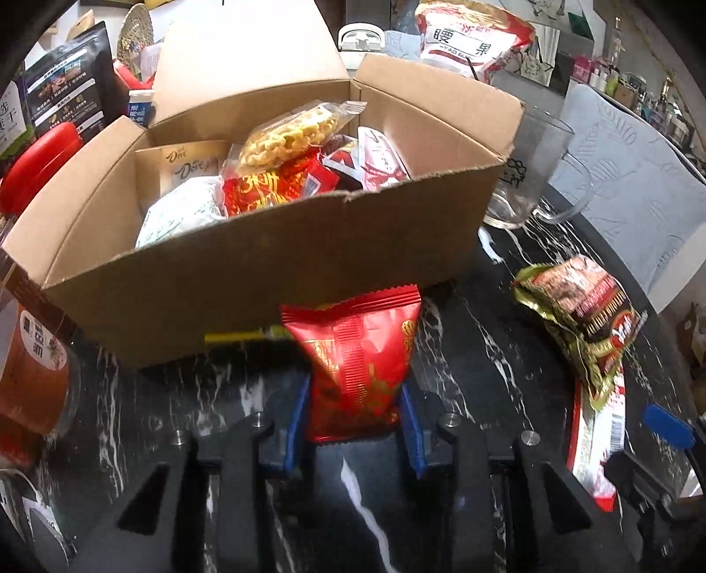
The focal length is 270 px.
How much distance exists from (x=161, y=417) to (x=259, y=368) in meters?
0.070

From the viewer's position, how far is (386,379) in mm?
94

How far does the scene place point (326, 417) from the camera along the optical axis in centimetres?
10.2

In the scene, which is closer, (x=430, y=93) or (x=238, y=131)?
(x=430, y=93)

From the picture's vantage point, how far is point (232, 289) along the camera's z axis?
103mm

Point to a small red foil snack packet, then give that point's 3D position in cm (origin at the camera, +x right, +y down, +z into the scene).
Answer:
(358,362), at (0.2, 2.2, 9.3)

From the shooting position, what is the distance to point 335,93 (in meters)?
0.241

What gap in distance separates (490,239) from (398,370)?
164 millimetres

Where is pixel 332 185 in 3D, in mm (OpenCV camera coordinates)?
(-12, -68, 154)

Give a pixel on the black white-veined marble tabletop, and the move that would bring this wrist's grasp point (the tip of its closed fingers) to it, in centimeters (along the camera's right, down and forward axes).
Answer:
(477,353), offset (7.3, -0.3, 1.3)

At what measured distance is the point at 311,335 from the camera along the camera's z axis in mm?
96

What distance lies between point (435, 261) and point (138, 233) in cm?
23.0

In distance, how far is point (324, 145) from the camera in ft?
0.630

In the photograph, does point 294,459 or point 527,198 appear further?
point 527,198

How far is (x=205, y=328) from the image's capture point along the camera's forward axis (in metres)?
0.119

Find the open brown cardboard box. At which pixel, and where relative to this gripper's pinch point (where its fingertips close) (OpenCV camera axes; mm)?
(274, 273), offset (-30, -44, -27)

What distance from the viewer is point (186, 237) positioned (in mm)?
74

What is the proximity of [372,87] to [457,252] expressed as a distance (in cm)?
19.0

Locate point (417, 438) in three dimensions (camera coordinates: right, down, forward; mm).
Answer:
(20, 42, 71)

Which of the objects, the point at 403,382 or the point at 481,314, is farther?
the point at 481,314
